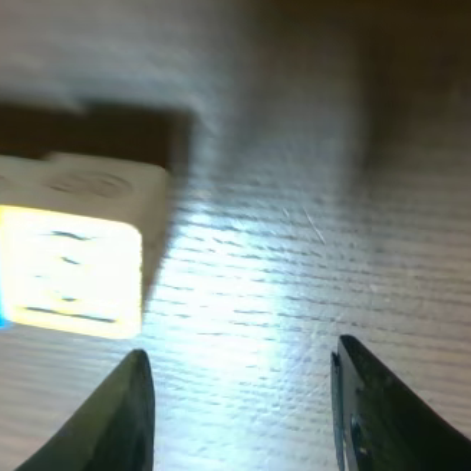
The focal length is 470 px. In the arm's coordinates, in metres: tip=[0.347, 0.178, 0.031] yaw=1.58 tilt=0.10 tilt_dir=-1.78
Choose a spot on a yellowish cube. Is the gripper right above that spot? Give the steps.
Yellowish cube: pixel (69, 270)
Spot straight below the gripper: (243, 279)
Offset right in the picture ~ -0.034 m
Offset up in the picture ~ 0.020 m
Picture right, in the arm's axes = (cos(yaw), sin(yaw)) = (cos(1.58), sin(1.58)) = (-0.009, 1.000)
Picture up, in the arm's axes = (-sin(yaw), cos(yaw)) = (-1.000, -0.009)
Move = offset right * picture right + offset up * picture up = -0.034 * (-0.009, 1.000) + 0.020 * (-1.000, -0.009) = (-0.020, -0.034) m
Target = tip + move = (0.347, 0.178) + (-0.020, -0.034) = (0.327, 0.144) m
Distance to move = sqrt((-0.020)**2 + (-0.034)**2) = 0.039 m
Lined up (within 0.02 m)? 0.039 >= 0.02, so no
